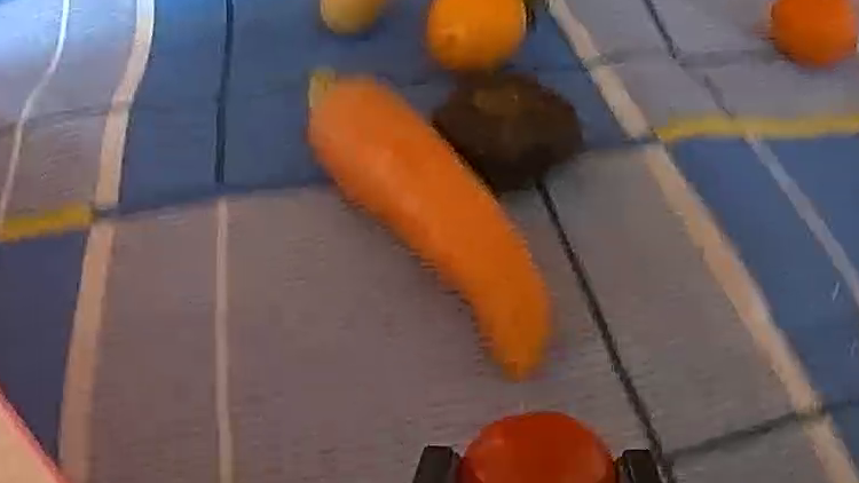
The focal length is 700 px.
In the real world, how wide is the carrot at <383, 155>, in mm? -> 25
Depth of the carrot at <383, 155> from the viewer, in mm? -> 178
